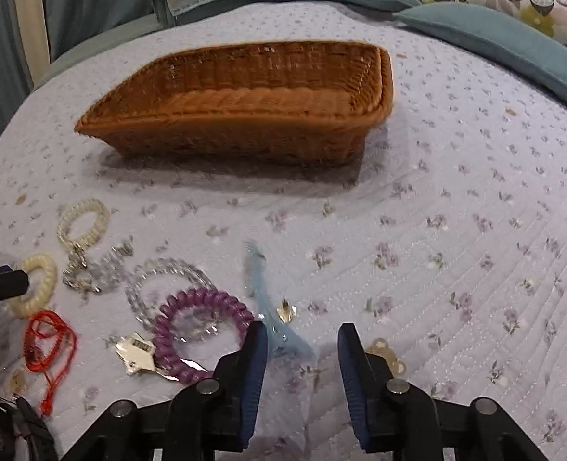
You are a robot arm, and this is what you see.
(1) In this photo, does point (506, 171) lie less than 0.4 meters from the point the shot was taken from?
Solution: Yes.
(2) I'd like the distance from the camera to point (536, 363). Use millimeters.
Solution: 106 millimeters.
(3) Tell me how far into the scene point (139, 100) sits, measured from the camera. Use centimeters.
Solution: 29.9 centimeters.
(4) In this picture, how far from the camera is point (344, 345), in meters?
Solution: 0.106 meters.
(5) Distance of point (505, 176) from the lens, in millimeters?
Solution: 212 millimeters.
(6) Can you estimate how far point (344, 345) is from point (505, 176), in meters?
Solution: 0.229 meters.
